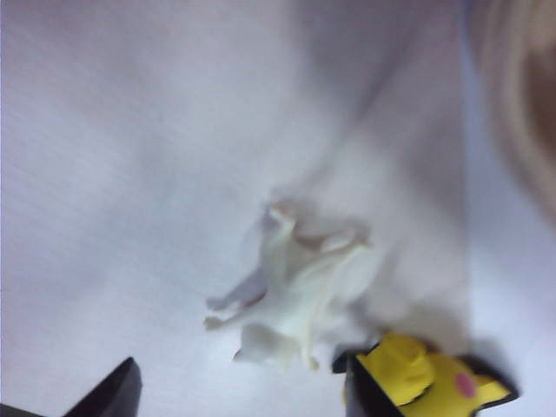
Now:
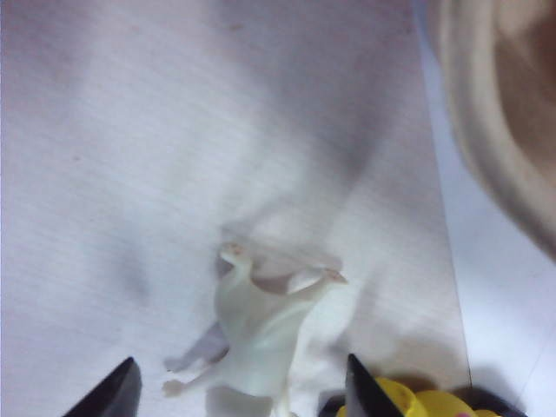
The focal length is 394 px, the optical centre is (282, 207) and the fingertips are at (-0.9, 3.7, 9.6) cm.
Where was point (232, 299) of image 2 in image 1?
[274, 251]
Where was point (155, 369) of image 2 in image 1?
[198, 306]
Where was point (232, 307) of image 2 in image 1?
[274, 257]
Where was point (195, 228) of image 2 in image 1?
[248, 187]
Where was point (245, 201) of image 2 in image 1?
[295, 168]
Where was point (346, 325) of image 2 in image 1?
[367, 286]
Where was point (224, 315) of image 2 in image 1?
[266, 264]
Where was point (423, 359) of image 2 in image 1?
[431, 324]
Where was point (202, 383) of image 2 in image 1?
[239, 321]
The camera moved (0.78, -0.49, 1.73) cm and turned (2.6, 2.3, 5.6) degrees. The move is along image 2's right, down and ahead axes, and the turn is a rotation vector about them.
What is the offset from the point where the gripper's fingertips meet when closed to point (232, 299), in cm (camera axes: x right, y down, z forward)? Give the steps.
In image 1: (274, 251)
Lens distortion: small
With the camera's turn undone = (274, 251) rotated by (-2.6, -2.3, -5.6) degrees = (263, 271)
Disparity in x = 263 - 232 = 31 px
Pixels from centre = 263 - 282 = -19 px
Depth = (focal length * move right - pixels from centre * move ahead) / disparity = (394 * 0.78 - (-19) * 1.73) / 31 = (307.32 - (-32.87)) / 31 = 340.19 / 31 = 11.0 cm
Right of the camera = (x - centre x) * depth / focal length = (232 - 282) * 11.0 / 394 = -1.4 cm
Down from the camera = (y - centre y) * depth / focal length = (299 - 207) * 11.0 / 394 = 2.6 cm
From the fingertips = (right, down, depth) - fingertips = (-1.4, 2.6, 11.0) - (-0.9, 3.7, 9.6) = (-0.5, -1.1, 1.4) cm
Between the fingers? no
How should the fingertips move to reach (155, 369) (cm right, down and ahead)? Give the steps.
In image 1: (198, 306)
Lens distortion: small
With the camera's turn undone = (198, 306) rotated by (-2.6, -2.3, -5.6) degrees = (191, 335)
Disparity in x = 191 - 155 = 36 px
Pixels from centre = 191 - 282 = -91 px
Depth = (focal length * move right - pixels from centre * move ahead) / disparity = (394 * 0.78 - (-91) * 1.73) / 36 = (307.32 - (-157.43)) / 36 = 464.75 / 36 = 12.9 cm
Right of the camera = (x - centre x) * depth / focal length = (155 - 282) * 12.9 / 394 = -4.2 cm
Down from the camera = (y - centre y) * depth / focal length = (369 - 207) * 12.9 / 394 = 5.3 cm
From the fingertips = (right, down, depth) - fingertips = (-4.2, 5.3, 12.9) - (-0.9, 3.7, 9.6) = (-3.3, 1.6, 3.3) cm
Between the fingers? no
